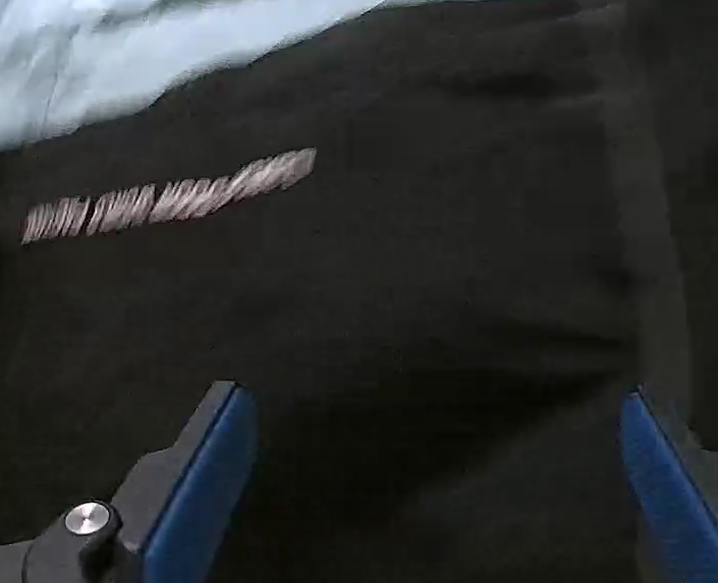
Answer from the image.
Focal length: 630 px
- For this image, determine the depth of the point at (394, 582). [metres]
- Approx. 0.18 metres.
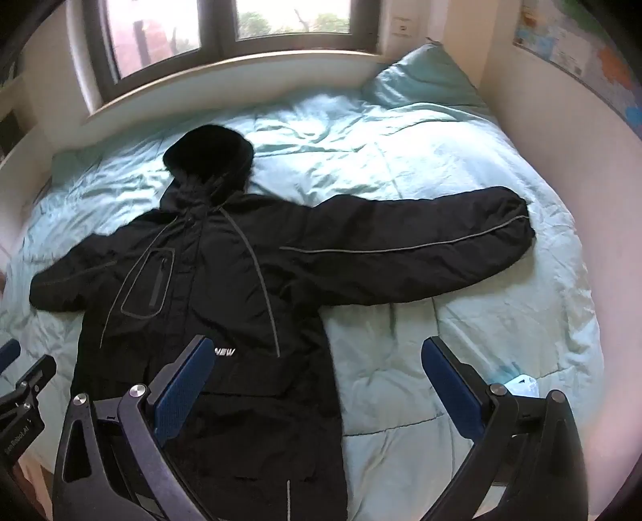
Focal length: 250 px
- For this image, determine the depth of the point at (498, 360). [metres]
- Approx. 0.30 metres.
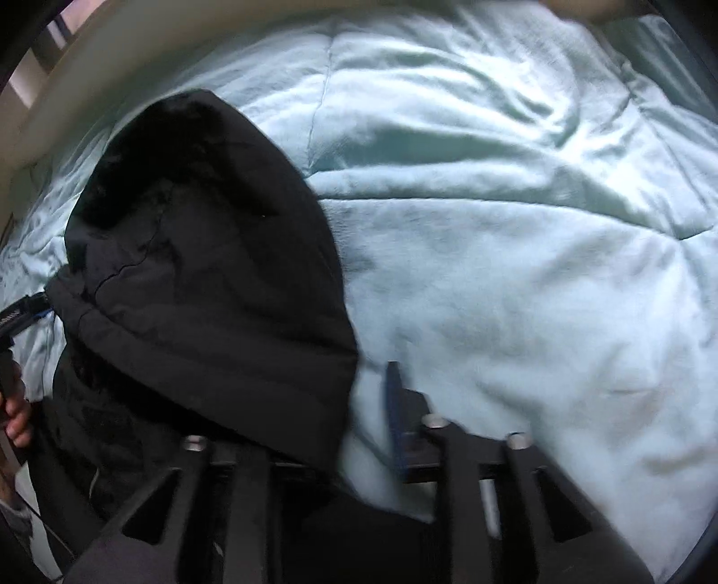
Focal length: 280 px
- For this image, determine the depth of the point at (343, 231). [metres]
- Approx. 0.14 metres.
